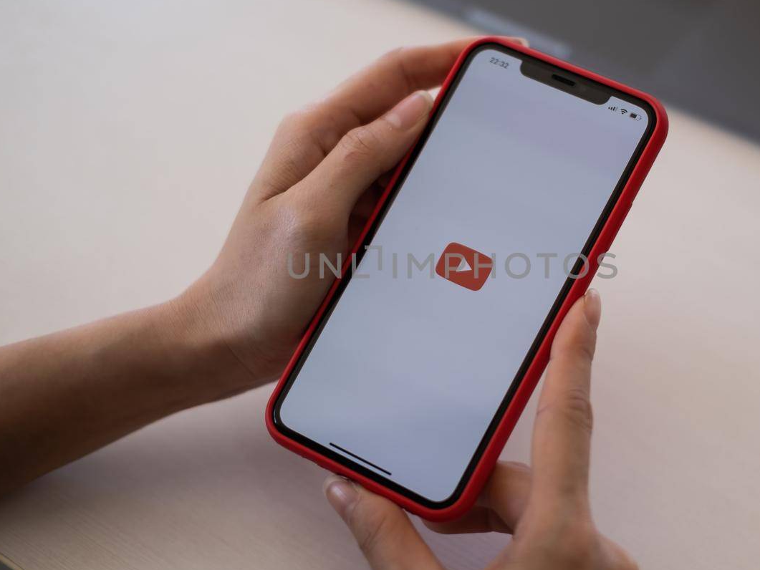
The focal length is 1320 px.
Check whether the distance from the camera to the red phone case exceeds 30 cm. Return a boolean.

True

Is the camera closer to the point at <366, 464> than to the point at <756, 203>? Return a boolean.

True

What's the as-the-crow-flies distance from the red phone case located at <549, 336> to the point at <756, 203>? Tell me briefly.

Around 13.0 cm, point to point.

Distance between the point at <641, 347> and the point at <602, 150> please
Tell me briefly.

Roughly 7.9 cm.

distance camera the point at <602, 150>
Answer in a sentence.

It's about 44.9 cm away.

Work out how far the point at <641, 347> is from the camera's viewpoint. Tell me briefly.

Somewhere near 48.3 cm.

